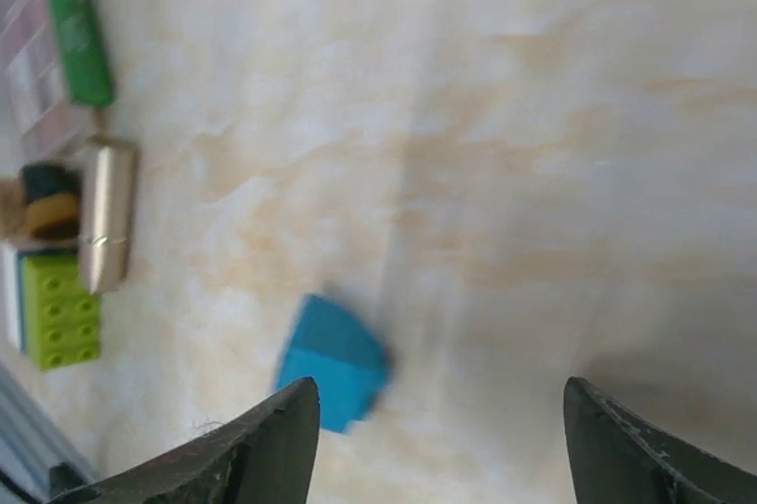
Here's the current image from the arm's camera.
(1) After a quarter turn clockwise of the image, which of the green brick at (x=59, y=306) or the tan tube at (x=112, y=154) lies closer to the left edge?
[A] the green brick
[B] the tan tube
Solution: [A] the green brick
(2) If a scanner read this picture from top to bottom, which of the tan tube or the green brick at (x=59, y=306) would get scanned first?
[A] the tan tube
[B] the green brick
Solution: [A] the tan tube
(3) Hit the tan tube from its right side, as seen in the image: would it move toward the picture's middle?
[A] no
[B] yes
Solution: [A] no
